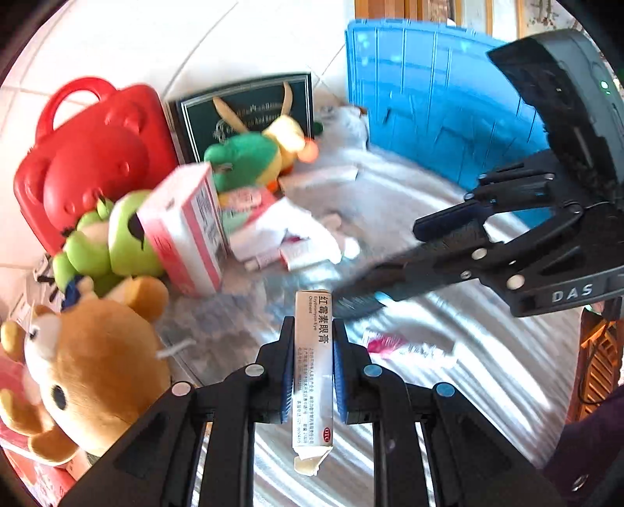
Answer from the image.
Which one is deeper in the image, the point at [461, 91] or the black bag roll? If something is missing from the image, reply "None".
None
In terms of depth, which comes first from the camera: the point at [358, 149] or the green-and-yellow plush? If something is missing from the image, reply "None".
the green-and-yellow plush
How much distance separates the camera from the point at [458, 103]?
approx. 0.254 metres
